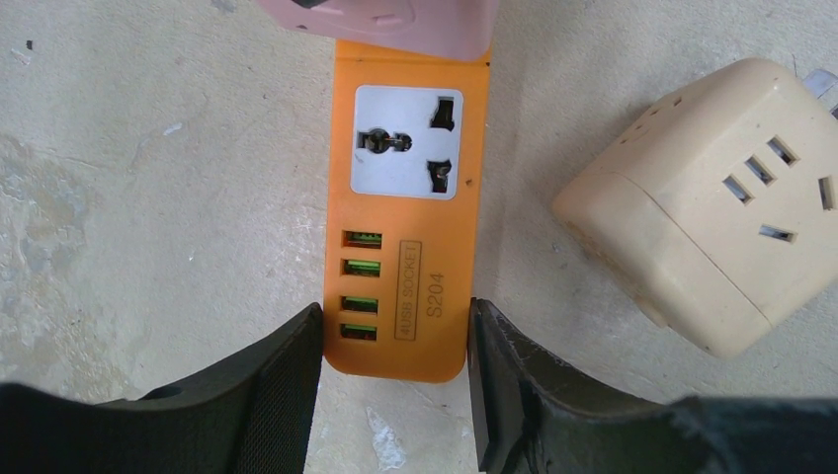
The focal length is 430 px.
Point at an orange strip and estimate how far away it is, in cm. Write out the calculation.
Position in the image: (410, 168)
Opposite edges: (328, 206), (476, 218)
Span in pixels = √((476 − 328)² + (218 − 206)²) = 148 px
True span ≈ 4.7 cm
Distance from the camera = focal length × true span ÷ span in pixels = 430 × 4.7 ÷ 148 = 13.7 cm
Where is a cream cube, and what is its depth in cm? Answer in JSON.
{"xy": [712, 207], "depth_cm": 10.0}
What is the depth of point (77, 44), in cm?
17.4
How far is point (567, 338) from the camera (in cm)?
16.6
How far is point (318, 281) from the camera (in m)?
0.175
